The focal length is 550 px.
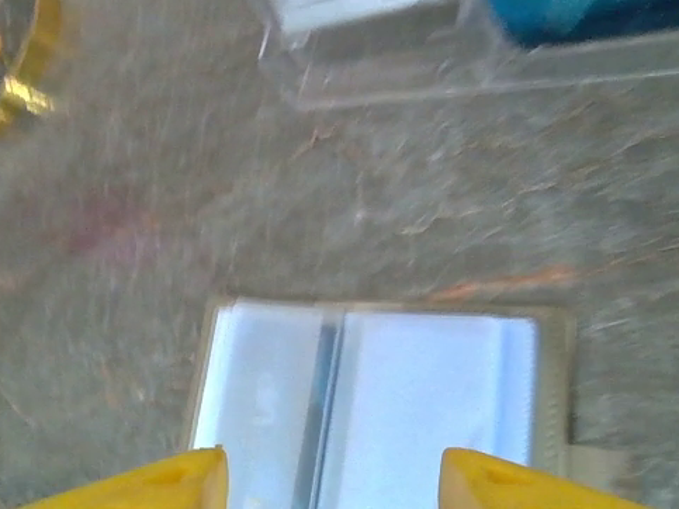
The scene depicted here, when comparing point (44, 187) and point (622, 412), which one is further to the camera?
point (44, 187)

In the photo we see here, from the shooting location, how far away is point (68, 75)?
44.4cm

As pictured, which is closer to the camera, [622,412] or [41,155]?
[622,412]

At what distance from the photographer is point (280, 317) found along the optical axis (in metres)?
0.236

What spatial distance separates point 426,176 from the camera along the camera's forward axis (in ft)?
0.717

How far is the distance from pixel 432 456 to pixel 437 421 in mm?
11

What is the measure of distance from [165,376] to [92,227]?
5.31 inches

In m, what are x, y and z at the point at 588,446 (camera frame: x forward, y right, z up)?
(0.158, 0.072, -0.056)

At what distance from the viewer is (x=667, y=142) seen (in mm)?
171

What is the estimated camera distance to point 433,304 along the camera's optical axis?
0.657ft

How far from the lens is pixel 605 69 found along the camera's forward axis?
0.189 m

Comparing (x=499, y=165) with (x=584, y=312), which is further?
(x=499, y=165)

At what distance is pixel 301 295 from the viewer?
0.778 ft

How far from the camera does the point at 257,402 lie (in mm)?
224

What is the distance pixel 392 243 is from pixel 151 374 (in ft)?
0.484

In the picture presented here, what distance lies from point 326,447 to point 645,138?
0.494 ft

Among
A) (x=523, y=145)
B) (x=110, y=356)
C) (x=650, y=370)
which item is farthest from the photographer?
(x=110, y=356)

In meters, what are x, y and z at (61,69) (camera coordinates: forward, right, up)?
(0.456, -0.232, 0.154)

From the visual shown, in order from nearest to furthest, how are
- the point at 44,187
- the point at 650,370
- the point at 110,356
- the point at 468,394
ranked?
the point at 650,370 → the point at 468,394 → the point at 110,356 → the point at 44,187

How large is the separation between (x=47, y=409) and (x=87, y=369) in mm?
43

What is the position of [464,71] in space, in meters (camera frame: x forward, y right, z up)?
(0.221, 0.050, 0.073)

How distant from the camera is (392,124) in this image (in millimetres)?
236

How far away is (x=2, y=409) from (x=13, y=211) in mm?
161
